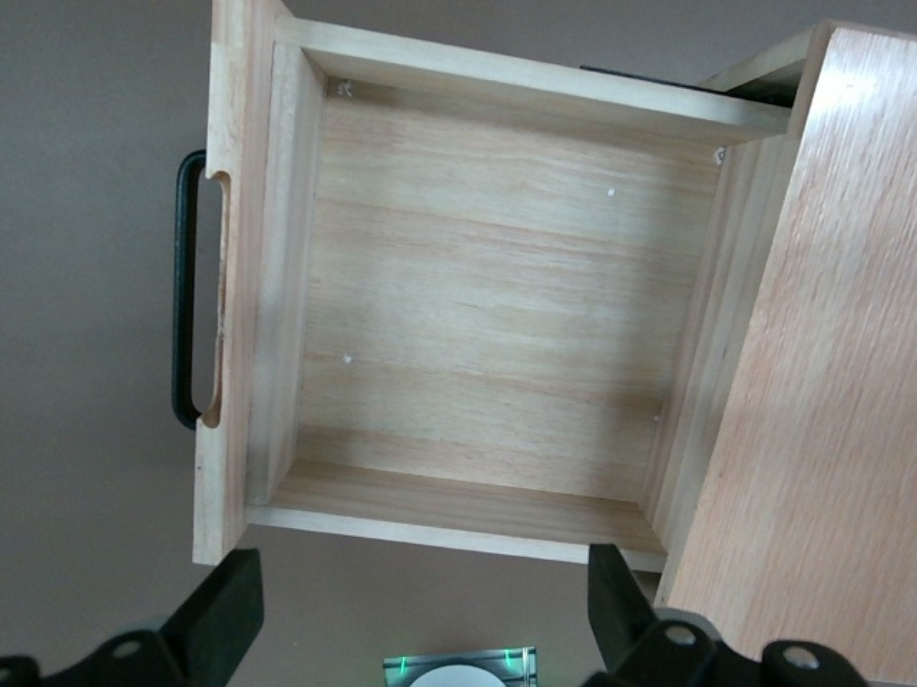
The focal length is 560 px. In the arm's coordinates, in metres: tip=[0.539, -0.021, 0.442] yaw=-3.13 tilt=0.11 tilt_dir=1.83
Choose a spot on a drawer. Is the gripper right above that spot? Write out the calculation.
Drawer: pixel (486, 329)
Where the gripper would land: (434, 338)
Offset right in the picture ~ 0.036 m
Offset up in the picture ~ 0.006 m
Picture right, in the arm's axes = (cos(yaw), sin(yaw)) = (cos(-3.13), sin(-3.13)) = (-1.000, -0.012)
Picture up, in the arm's axes = (-sin(yaw), cos(yaw)) = (0.012, -1.000)
Move = offset right * picture right + offset up * picture up = 0.036 * (-1.000, -0.012) + 0.006 * (0.012, -1.000) = (-0.036, -0.006) m
Target = tip + move = (0.539, -0.021) + (-0.036, -0.006) = (0.503, -0.027) m
Distance to move = sqrt((-0.036)**2 + (-0.006)**2) = 0.036 m
Lined up (within 0.02 m)? 0.036 >= 0.02, so no
